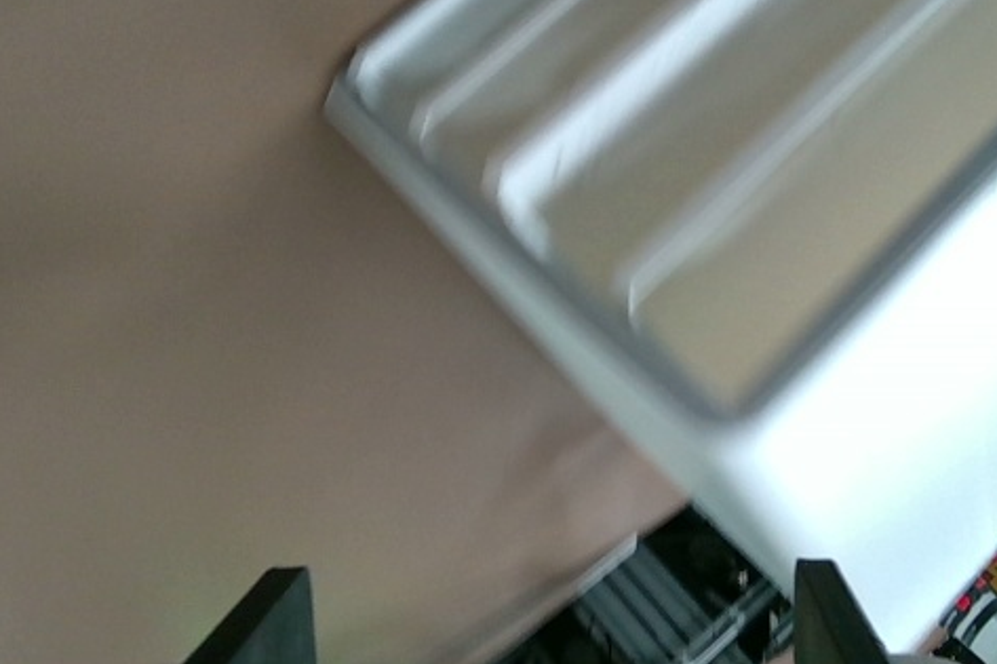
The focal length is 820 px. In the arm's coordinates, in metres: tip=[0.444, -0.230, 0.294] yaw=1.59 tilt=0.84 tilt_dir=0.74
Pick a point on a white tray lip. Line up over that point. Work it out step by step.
White tray lip: at (380, 140)
Where the gripper would land: (172, 72)
Gap right in the image ≈ 0.063 m
Gap up in the image ≈ -0.026 m
Image right, in the arm's axes = (cos(yaw), sin(yaw)) = (cos(1.59), sin(1.59)) = (-0.019, 1.000)
Image up, in the arm's axes = (-sin(yaw), cos(yaw)) = (-1.000, -0.019)
Move = gap right * image right + gap up * image up = 0.063 * (-0.019, 1.000) + (-0.026) * (-1.000, -0.019) = (0.025, 0.063) m
Target = tip + move = (0.444, -0.230) + (0.025, 0.063) = (0.469, -0.167) m
Distance to move = sqrt(0.025^2 + 0.063^2) = 0.068 m
Already lined up (within 0.02 m)? 0.068 >= 0.02, so no
